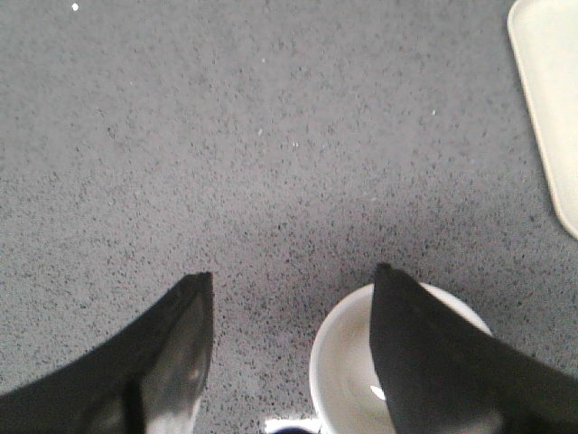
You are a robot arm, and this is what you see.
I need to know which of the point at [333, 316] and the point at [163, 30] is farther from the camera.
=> Between the point at [333, 316] and the point at [163, 30], the one lying at greater depth is the point at [163, 30].
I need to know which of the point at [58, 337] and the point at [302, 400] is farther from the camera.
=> Between the point at [58, 337] and the point at [302, 400], the one lying at greater depth is the point at [58, 337].
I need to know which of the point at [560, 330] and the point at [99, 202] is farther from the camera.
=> Between the point at [560, 330] and the point at [99, 202], the one lying at greater depth is the point at [99, 202].
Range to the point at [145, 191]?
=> Measured from the camera, the point at [145, 191] is 389 millimetres away.
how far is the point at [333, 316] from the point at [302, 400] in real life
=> The distance from the point at [302, 400] to the point at [333, 316] is 104 millimetres.
